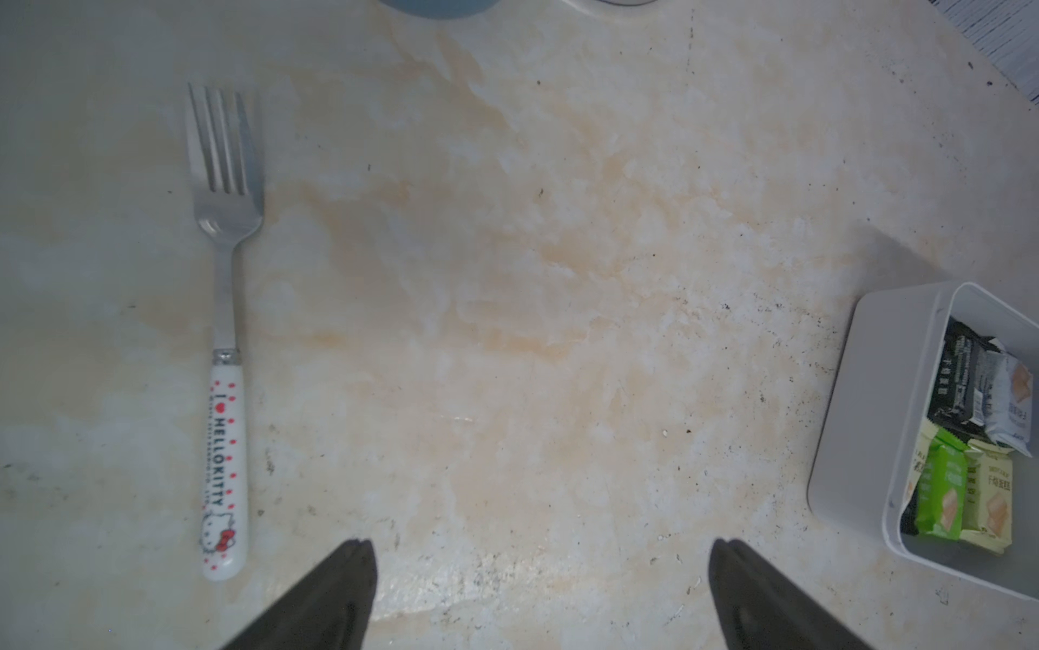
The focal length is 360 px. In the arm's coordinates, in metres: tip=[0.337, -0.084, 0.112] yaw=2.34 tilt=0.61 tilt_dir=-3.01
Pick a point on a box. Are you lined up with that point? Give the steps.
Box: pixel (861, 405)
Spot straight below the gripper: (450, 438)
Error right in the picture ≈ 0.305 m
Error up in the picture ≈ 0.000 m
Picture right, in the arm's axes = (cos(yaw), sin(yaw)) = (cos(2.34), sin(2.34)) = (-0.696, 0.718)
Picture up, in the arm's axes = (-sin(yaw), cos(yaw)) = (-0.718, -0.696)
Move = error right * picture right + error up * picture up = 0.305 * (-0.696, 0.718) + 0.000 * (-0.718, -0.696) = (-0.212, 0.219) m
New position = tip + move = (0.337, -0.084) + (-0.212, 0.219) = (0.125, 0.135) m
Distance to move = sqrt((-0.212)^2 + 0.219^2) = 0.305 m
Lined up (within 0.02 m)? 0.305 >= 0.02, so no
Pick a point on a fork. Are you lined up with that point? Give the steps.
Fork: pixel (225, 337)
Spot straight below the gripper: (450, 438)
Error right in the picture ≈ -0.094 m
Error up in the picture ≈ 0.049 m
Picture right, in the arm's axes = (cos(yaw), sin(yaw)) = (cos(2.34), sin(2.34)) = (-0.696, 0.718)
Picture up, in the arm's axes = (-sin(yaw), cos(yaw)) = (-0.718, -0.696)
Move = error right * picture right + error up * picture up = -0.094 * (-0.696, 0.718) + 0.049 * (-0.718, -0.696) = (0.030, -0.102) m
New position = tip + move = (0.337, -0.084) + (0.030, -0.102) = (0.367, -0.186) m
Distance to move = sqrt(0.030^2 + (-0.102)^2) = 0.106 m
Lined up (within 0.02 m)? 0.106 >= 0.02, so no
